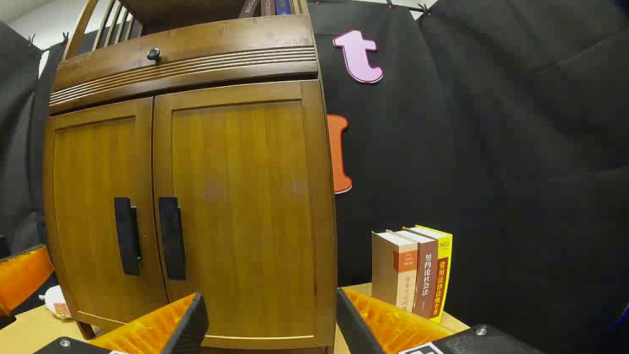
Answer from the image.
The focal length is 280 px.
[request] Give the depth of the surface at (467, 75) relative to the camera.
[reply] Approximately 0.961 meters.
[request] Give me the depth of the surface at (257, 226).
[reply] Around 0.410 meters.
[request] How far does the surface at (50, 174) lie from the point of view of this shot?
[reply] It's roughly 0.359 meters from the lens.
[request] I need to know if the surface at (324, 61) is closer than 0.8 meters to the camera. Return a boolean.
[reply] False
[request] Find the distance between the surface at (103, 103) and the camera.
[reply] The surface at (103, 103) sits about 0.386 meters away.
[request] i need the depth for the surface at (80, 99)
[reply] 0.371 meters.
